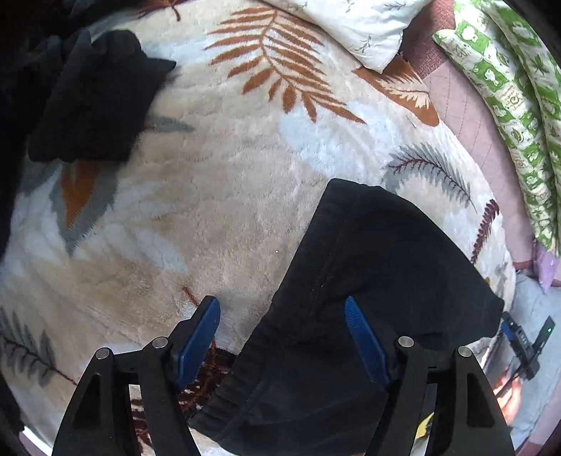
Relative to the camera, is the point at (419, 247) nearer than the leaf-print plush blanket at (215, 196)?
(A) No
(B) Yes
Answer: (A)
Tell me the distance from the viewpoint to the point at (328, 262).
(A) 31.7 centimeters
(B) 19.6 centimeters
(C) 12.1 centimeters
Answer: (C)
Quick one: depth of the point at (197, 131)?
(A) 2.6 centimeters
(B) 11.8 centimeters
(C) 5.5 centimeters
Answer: (B)
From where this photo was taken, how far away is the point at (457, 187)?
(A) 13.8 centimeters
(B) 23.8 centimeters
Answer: (B)
